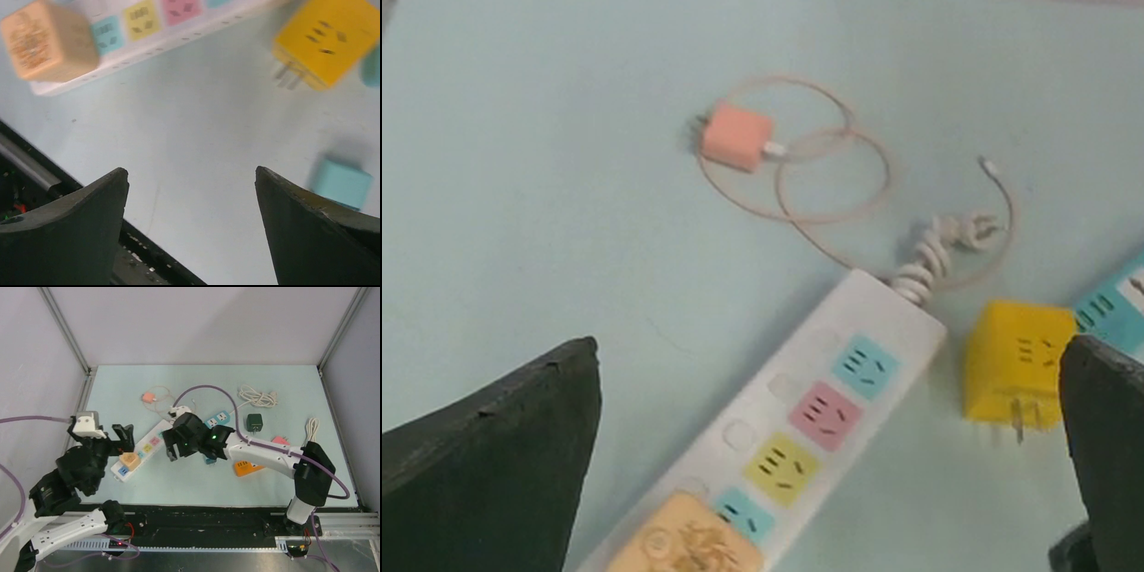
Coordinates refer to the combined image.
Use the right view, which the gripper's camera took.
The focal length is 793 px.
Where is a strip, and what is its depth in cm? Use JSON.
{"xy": [828, 355], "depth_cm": 49.4}
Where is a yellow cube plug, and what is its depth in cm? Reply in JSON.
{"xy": [1019, 361], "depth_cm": 47.7}
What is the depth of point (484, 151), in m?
0.581
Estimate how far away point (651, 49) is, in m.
0.665
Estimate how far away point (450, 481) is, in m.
0.092
